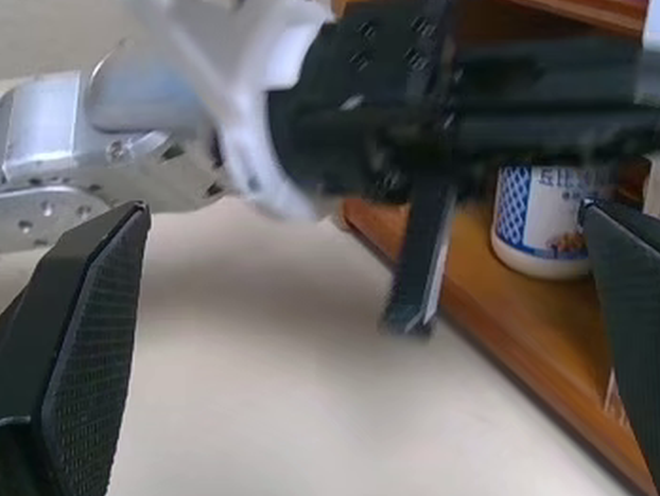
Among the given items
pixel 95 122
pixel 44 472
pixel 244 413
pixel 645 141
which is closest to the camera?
pixel 44 472

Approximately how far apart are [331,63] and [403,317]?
6.2cm

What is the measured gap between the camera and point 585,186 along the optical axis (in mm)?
309

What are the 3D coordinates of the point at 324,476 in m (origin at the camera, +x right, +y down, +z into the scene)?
(-0.002, 0.078, 0.265)

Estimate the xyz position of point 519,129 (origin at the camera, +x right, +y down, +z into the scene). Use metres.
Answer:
(0.041, -0.026, 0.162)

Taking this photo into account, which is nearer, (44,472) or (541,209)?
(44,472)

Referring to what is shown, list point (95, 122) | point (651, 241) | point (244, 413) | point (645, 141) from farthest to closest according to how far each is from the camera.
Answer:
point (244, 413) → point (95, 122) → point (645, 141) → point (651, 241)

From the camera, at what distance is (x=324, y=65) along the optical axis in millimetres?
177

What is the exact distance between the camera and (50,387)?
0.235 ft

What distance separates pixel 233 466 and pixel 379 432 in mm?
55

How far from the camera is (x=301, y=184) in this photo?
0.638ft

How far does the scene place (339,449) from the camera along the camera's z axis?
0.903 feet

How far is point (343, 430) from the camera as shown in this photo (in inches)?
11.18

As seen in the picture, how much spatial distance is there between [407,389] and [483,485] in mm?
52

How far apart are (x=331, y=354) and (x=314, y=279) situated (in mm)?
56

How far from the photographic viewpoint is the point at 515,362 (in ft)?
0.965

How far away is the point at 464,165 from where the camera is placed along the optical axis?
174 millimetres

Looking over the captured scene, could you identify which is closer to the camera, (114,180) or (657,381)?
(657,381)

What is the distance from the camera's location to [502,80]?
167 millimetres

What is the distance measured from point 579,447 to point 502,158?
0.491 feet

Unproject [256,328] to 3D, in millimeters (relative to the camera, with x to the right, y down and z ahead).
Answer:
(-33, 35, 336)

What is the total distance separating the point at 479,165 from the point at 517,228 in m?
0.162
